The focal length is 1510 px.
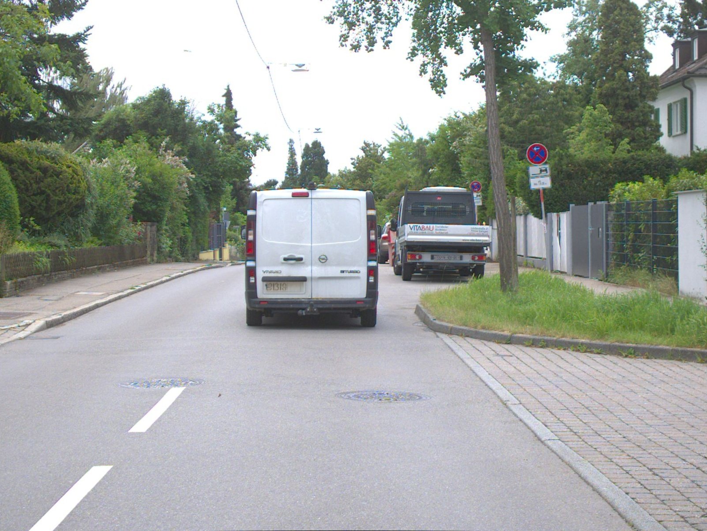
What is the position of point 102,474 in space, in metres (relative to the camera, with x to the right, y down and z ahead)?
(-1.48, 1.22, 8.92)

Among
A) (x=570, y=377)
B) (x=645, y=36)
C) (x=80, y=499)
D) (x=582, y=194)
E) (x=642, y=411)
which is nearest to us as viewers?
(x=80, y=499)

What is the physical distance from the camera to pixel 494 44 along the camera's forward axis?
2280 centimetres

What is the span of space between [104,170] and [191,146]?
19.4 meters

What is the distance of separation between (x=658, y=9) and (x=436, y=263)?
37376 mm

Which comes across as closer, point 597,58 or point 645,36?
point 645,36

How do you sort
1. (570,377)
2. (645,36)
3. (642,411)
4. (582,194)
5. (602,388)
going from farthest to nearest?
(645,36) → (582,194) → (570,377) → (602,388) → (642,411)

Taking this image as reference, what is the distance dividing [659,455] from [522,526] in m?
2.66

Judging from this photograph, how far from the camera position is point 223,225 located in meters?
77.5

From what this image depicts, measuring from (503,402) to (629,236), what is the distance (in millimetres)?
18559

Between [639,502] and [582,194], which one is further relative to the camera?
[582,194]

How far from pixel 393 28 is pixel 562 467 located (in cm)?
1396

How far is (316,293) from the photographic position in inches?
793

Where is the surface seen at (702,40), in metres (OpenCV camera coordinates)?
(14.58, -9.34, 63.34)

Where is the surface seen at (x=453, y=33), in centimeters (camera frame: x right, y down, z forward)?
(153, -354, 2335)

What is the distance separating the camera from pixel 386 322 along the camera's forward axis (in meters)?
20.9

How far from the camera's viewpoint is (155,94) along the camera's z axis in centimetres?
6543

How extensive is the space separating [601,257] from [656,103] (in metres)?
24.3

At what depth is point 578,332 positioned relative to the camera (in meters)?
17.9

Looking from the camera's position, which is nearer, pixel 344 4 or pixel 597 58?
pixel 344 4

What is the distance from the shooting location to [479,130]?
56650 mm

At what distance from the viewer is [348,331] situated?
20266mm

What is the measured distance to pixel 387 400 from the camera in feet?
42.2
